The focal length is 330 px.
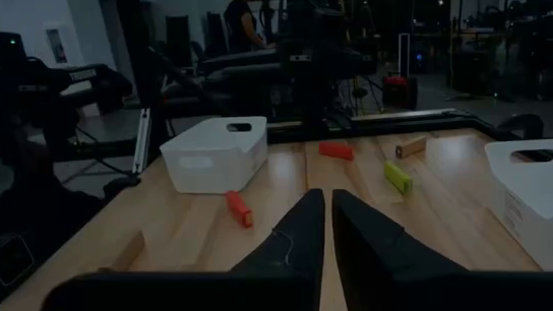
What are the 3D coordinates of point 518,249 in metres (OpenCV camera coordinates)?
(0.260, 0.101, 0.338)

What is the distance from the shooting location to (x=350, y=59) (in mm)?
543

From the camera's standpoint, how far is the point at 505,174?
41.2cm

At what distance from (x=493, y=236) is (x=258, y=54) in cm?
87.4

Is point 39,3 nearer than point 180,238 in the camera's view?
No

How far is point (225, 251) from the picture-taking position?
39.9 centimetres

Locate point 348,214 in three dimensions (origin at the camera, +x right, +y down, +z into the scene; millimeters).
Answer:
(19, 15, 86)

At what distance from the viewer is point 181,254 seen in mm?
403

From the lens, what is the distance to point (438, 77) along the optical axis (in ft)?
14.649

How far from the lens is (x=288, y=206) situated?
0.482 meters

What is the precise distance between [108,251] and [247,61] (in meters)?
0.760

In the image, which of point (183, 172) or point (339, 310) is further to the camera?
point (183, 172)

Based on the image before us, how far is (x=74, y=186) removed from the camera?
2.110 feet

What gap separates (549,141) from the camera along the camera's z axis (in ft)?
1.326

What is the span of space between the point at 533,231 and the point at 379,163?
288 mm

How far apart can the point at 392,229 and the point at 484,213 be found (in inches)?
16.18

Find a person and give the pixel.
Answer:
(241, 13)

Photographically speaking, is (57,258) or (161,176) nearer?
(57,258)
